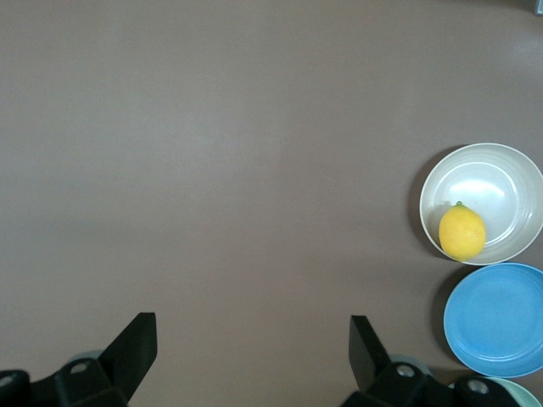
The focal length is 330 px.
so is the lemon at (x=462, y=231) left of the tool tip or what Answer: Nope
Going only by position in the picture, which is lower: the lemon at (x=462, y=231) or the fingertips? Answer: The fingertips
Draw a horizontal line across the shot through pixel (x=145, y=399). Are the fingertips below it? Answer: Nope
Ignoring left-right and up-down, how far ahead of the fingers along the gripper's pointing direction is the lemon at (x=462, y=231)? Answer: About 335 millimetres
